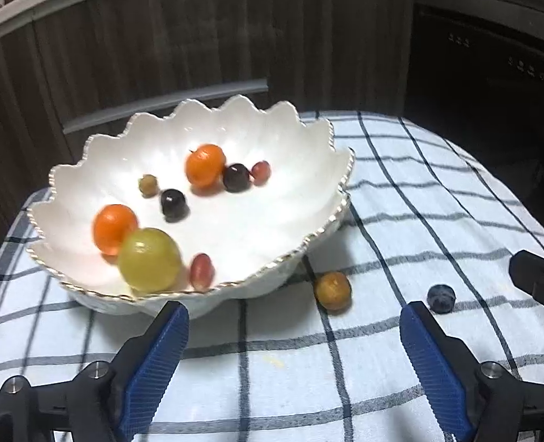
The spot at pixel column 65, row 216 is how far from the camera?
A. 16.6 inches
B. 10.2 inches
B
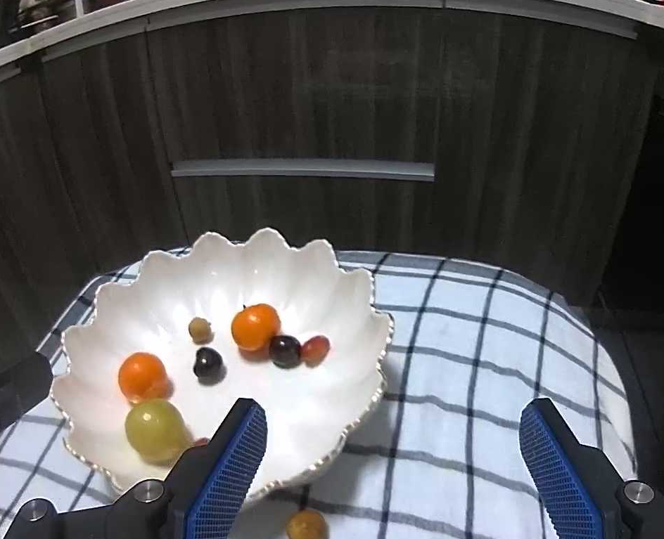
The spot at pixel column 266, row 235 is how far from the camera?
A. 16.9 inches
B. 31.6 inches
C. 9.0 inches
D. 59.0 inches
A
